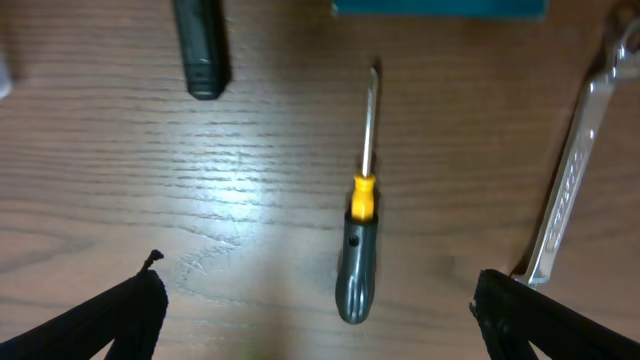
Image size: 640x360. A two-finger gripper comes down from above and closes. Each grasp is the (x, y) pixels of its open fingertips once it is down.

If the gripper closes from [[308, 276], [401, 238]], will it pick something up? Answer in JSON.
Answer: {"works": true}

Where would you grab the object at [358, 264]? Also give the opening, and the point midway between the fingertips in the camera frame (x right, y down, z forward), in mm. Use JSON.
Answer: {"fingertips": [[320, 235], [394, 233]], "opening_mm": 41, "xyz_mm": [23, 31, 182]}

